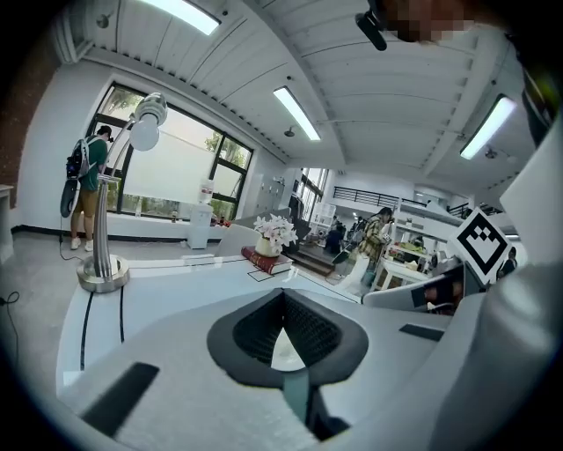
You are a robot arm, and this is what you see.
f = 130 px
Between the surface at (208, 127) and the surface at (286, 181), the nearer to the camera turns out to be the surface at (208, 127).
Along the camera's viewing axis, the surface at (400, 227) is 2.02 meters out.
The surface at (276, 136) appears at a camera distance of 2.97 meters.
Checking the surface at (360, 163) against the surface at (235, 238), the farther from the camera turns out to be the surface at (360, 163).
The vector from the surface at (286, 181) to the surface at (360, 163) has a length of 2.33 meters.
